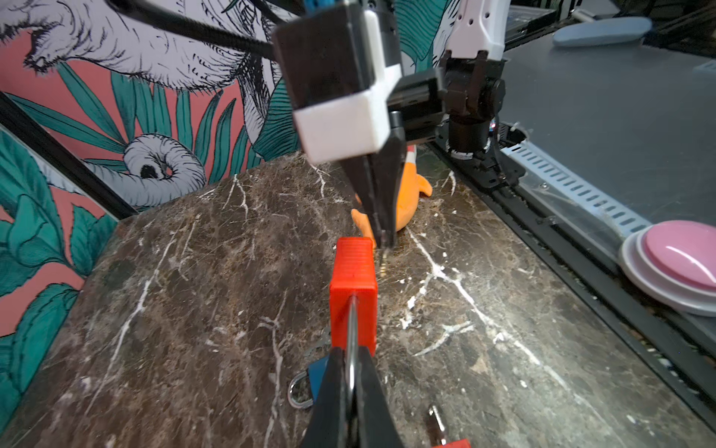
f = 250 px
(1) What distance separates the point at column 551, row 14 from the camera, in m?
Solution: 0.723 m.
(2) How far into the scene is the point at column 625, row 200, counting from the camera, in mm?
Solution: Estimated at 315 mm.
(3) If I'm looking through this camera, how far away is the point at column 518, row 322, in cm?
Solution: About 26.2 cm from the camera.
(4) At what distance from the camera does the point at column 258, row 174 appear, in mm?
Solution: About 581 mm.
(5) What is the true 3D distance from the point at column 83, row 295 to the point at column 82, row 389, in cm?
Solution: That's roughly 19.5 cm.
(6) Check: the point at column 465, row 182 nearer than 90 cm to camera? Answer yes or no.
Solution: yes
